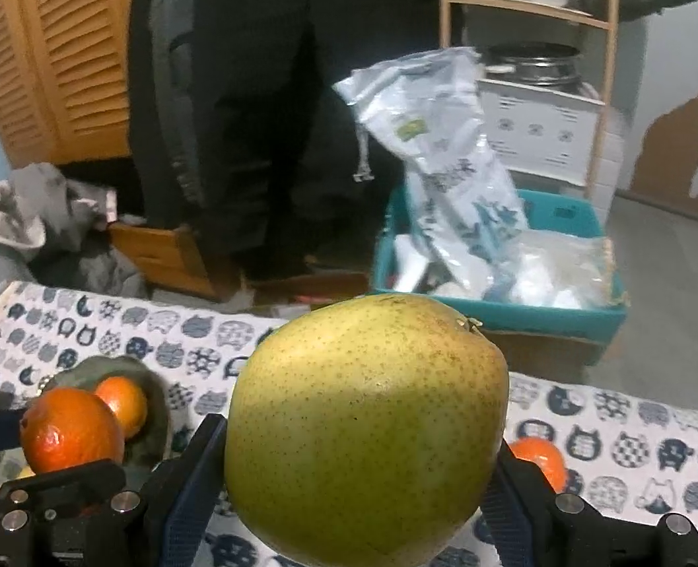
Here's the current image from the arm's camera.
**Question:** Which is at less depth: the spot at pixel 593,140 or the spot at pixel 51,162?
[A] the spot at pixel 593,140
[B] the spot at pixel 51,162
**Answer:** A

**Question:** Of the two, the spot at pixel 314,463 and the spot at pixel 362,202, which one is farther back?
[A] the spot at pixel 362,202
[B] the spot at pixel 314,463
**Answer:** A

**Question:** The spot at pixel 552,290 nearer to the lens than the spot at pixel 600,250?
[A] Yes
[B] No
**Answer:** B

**Question:** How far is the spot at pixel 331,127 from where the picture was taken?
[A] 0.588 metres
[B] 1.068 metres
[C] 1.938 metres
**Answer:** A

**Question:** Between the spot at pixel 331,127 and the spot at pixel 314,463, how far is it?
[A] 0.584 metres
[B] 0.296 metres
**Answer:** A

**Question:** Measure the spot at pixel 600,250 to the spot at pixel 552,290, straight line.
[A] 0.095 metres
[B] 0.372 metres
[C] 0.236 metres
[D] 0.150 metres
**Answer:** A

**Question:** I want to know how far the spot at pixel 51,162 is from the spot at pixel 362,202.
[A] 0.883 metres
[B] 1.878 metres
**Answer:** A

